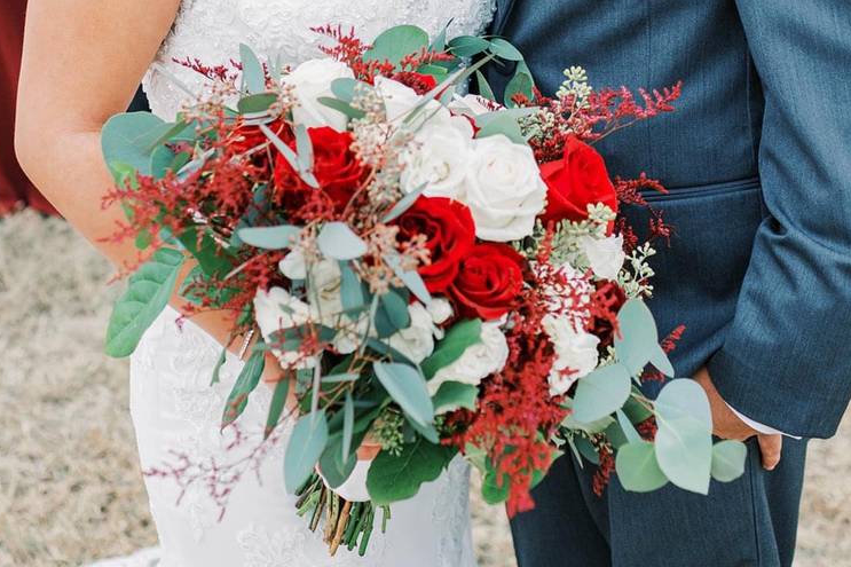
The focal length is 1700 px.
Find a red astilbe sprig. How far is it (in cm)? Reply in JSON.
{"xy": [518, 406], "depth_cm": 133.8}
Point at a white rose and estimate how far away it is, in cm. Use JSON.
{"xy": [504, 189], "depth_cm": 135.4}
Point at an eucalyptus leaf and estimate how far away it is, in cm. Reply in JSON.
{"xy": [684, 434], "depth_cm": 137.3}
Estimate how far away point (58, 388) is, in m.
3.121
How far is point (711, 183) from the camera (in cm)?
168.2
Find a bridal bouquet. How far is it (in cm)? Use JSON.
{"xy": [415, 269], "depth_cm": 130.3}
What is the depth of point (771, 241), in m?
1.608
